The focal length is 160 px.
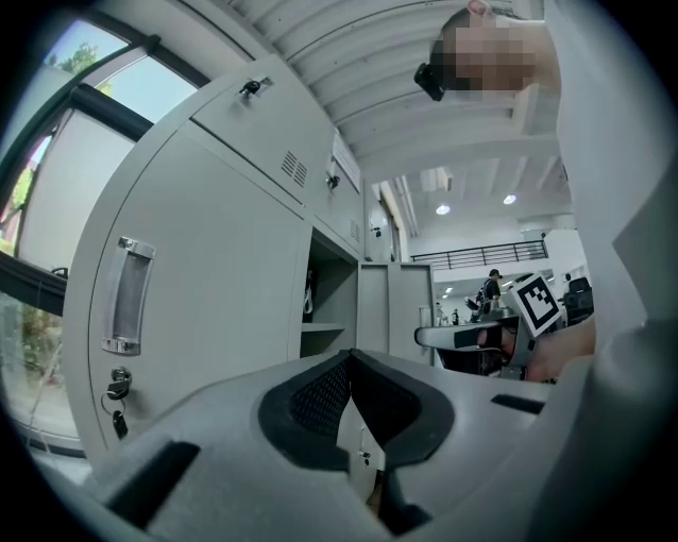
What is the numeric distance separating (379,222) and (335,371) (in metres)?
0.868

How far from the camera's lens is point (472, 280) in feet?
15.325

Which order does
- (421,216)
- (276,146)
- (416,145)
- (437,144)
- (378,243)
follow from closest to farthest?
(276,146)
(378,243)
(437,144)
(416,145)
(421,216)

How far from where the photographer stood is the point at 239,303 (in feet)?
0.630

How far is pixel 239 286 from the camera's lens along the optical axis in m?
0.195

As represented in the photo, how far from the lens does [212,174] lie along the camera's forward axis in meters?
0.162

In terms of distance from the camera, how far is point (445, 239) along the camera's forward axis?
5.301 meters

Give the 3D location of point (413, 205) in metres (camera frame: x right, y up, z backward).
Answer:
(2.625, 2.307, -5.111)

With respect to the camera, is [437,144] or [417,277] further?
[437,144]

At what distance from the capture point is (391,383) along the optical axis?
0.216ft

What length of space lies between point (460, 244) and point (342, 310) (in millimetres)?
6380

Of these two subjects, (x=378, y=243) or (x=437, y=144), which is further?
(x=437, y=144)

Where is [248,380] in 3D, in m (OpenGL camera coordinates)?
(-0.045, -0.054, -0.064)

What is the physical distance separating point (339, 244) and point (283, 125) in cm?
32.4

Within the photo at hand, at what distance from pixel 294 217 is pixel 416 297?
17.63 inches

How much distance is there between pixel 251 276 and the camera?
0.212 metres

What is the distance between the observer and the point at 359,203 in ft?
2.014

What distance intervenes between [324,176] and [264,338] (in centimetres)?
41.2

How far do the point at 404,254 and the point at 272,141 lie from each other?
237.93 inches

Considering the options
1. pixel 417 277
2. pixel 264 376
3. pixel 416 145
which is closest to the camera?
pixel 264 376

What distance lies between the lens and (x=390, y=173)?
1540 mm

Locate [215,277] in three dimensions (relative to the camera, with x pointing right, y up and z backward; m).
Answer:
(-0.150, -0.008, -0.168)
